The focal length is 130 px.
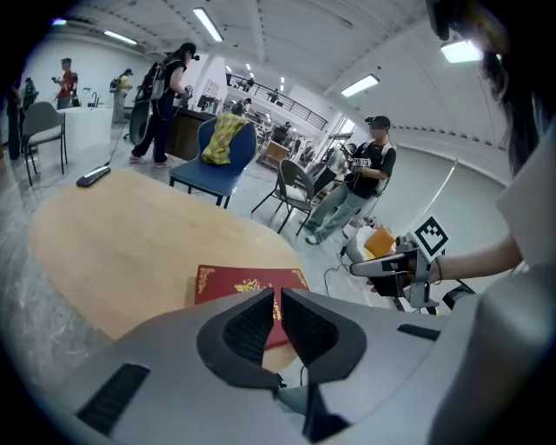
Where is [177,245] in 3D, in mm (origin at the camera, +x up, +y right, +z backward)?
(-53, -256, -288)

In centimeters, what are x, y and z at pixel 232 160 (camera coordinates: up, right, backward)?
(47.5, -33.1, -88.0)

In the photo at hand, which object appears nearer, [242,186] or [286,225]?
[286,225]

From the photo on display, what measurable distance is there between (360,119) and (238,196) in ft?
12.919

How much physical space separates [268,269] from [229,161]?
0.876 m

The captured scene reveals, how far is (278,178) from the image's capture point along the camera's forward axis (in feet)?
3.586

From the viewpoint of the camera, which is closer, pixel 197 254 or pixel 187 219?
pixel 197 254

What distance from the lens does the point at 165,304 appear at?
17.9cm

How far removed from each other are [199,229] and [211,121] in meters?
0.839

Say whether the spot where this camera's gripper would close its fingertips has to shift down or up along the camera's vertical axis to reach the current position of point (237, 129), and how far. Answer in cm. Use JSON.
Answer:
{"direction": "up", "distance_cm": 73.0}

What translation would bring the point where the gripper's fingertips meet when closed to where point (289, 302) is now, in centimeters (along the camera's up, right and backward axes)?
(-0.7, 0.2, 1.7)

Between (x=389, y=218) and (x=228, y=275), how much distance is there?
3.213 metres

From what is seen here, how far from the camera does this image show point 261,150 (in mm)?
3647

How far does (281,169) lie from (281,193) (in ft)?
0.842

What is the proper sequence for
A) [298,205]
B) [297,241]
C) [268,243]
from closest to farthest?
[268,243] < [298,205] < [297,241]

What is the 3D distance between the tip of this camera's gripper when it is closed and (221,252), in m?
0.290

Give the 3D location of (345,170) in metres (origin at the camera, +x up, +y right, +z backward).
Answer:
(1.062, 1.332, -2.298)

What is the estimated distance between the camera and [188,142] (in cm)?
121.5

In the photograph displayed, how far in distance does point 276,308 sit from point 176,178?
2.483ft

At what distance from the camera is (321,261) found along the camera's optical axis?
1385 mm

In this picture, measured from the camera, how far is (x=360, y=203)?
47.55 inches

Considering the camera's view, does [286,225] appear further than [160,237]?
Yes

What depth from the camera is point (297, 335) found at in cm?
8.2

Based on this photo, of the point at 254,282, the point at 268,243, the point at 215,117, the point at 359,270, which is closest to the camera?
the point at 359,270

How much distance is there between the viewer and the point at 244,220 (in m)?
0.518

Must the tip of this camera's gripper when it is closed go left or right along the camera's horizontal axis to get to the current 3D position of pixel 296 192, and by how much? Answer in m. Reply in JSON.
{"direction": "right", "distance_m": 0.187}

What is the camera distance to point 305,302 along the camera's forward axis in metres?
0.081
